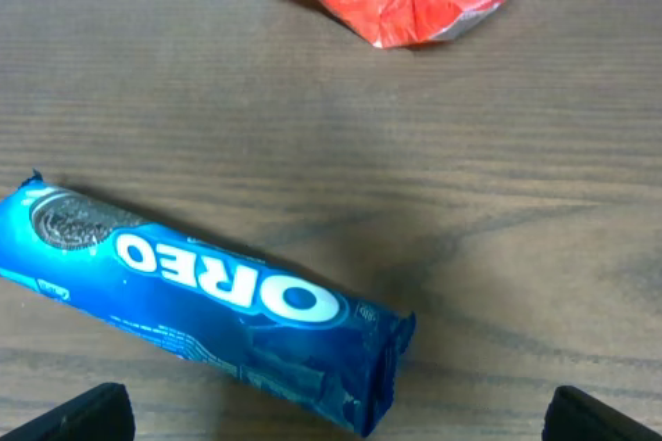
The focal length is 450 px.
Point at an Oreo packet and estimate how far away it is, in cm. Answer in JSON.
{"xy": [306, 340], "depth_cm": 15.8}
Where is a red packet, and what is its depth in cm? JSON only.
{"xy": [394, 22], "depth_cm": 23.8}
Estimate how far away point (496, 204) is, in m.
0.217
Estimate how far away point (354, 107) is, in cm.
23.7
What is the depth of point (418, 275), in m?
0.206
